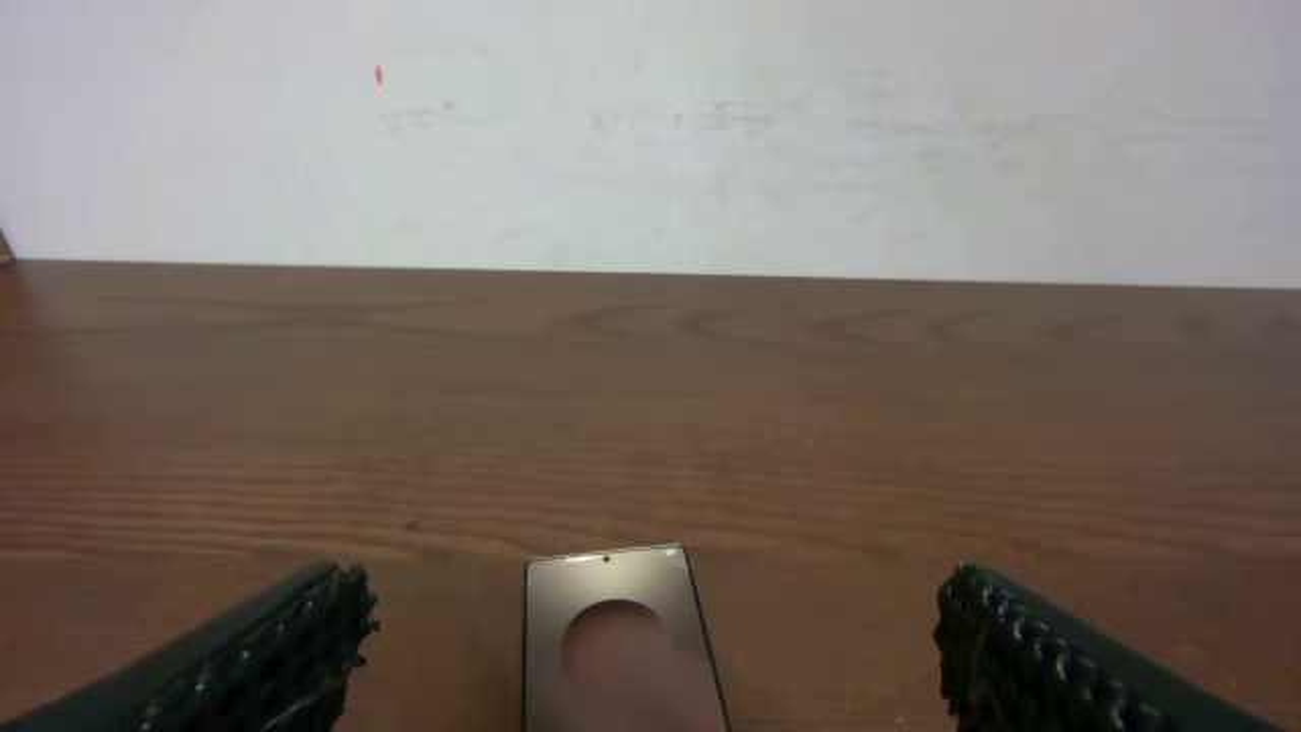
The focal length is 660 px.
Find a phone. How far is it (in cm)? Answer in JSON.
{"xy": [621, 674], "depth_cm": 26.5}
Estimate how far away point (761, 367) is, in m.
0.475
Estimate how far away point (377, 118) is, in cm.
55.7
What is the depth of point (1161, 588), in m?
0.313
